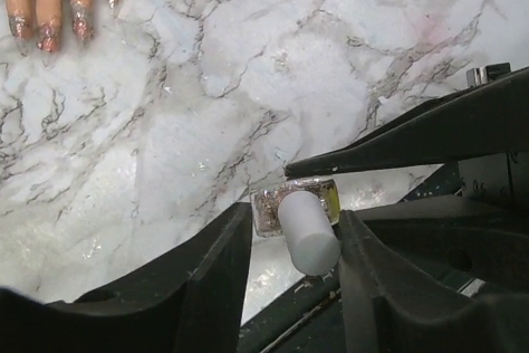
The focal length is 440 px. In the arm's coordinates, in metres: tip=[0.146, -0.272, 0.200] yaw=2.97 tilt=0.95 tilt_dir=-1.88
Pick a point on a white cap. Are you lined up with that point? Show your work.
White cap: at (313, 244)
Spot straight below the gripper: (285, 217)
Gap right in the image ≈ 0.004 m
Gap up in the image ≈ -0.006 m
Image right, in the arm's axes = (cos(yaw), sin(yaw)) = (cos(2.97), sin(2.97)) = (-0.985, 0.171)
Image up, in the arm's axes = (-sin(yaw), cos(yaw)) = (-0.171, -0.985)
Move = gap right × image right + gap up × image up = 0.004 × (-0.985, 0.171) + (-0.006) × (-0.171, -0.985) = (-0.003, 0.007) m
New position = tip + move = (0.146, -0.272) + (-0.003, 0.007) = (0.143, -0.265) m
Length of the move = √((-0.003)² + 0.007²) = 0.008 m
Lined up (within 0.02 m)? 0.008 < 0.02, so yes
